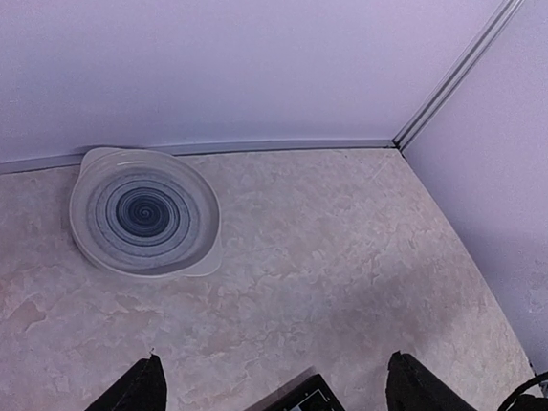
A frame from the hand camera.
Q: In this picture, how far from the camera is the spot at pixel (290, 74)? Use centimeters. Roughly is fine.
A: Roughly 50 centimeters from the viewpoint.
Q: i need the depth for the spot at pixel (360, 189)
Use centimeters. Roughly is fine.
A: 62 centimeters from the camera.
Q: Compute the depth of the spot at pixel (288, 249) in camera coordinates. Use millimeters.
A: The camera is 461 millimeters from the spot at pixel (288, 249).
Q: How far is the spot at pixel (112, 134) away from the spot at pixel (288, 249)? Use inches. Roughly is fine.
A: About 12 inches.
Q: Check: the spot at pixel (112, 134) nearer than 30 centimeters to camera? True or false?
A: False.
